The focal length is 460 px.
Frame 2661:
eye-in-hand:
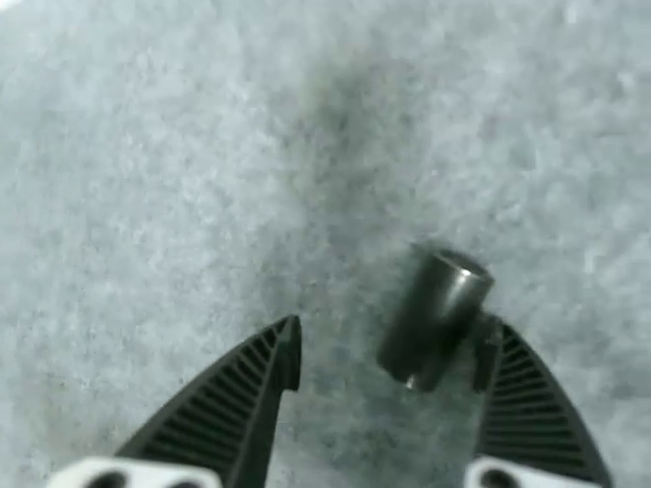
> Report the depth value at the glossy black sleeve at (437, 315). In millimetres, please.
112 mm.
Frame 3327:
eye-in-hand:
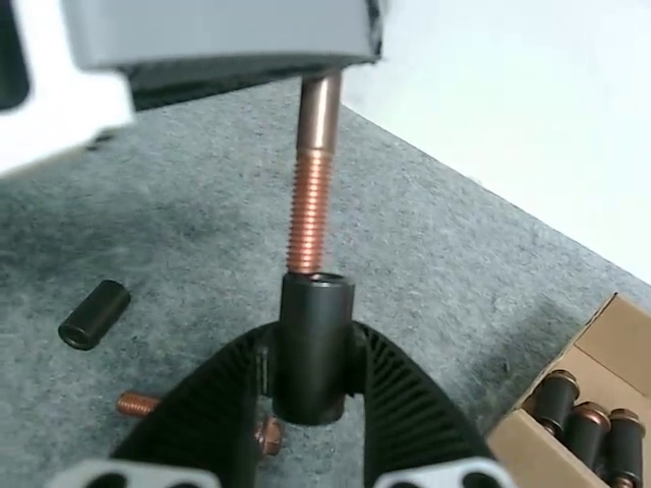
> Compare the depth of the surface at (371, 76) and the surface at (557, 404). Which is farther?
The surface at (371, 76).
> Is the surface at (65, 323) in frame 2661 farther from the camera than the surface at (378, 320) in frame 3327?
No.
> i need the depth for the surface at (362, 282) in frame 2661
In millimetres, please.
134 mm.
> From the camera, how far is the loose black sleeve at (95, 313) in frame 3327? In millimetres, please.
223 mm.
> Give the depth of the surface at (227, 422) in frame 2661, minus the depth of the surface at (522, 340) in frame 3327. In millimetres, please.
-220 mm.
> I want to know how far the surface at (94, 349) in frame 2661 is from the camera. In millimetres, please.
216 mm.
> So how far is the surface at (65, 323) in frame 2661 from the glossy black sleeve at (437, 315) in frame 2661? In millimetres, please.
204 mm.
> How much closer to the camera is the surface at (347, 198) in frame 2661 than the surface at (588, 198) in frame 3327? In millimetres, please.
283 mm.
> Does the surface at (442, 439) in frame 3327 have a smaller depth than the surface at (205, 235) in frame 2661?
Yes.
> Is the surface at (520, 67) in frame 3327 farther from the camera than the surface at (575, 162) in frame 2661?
Yes.
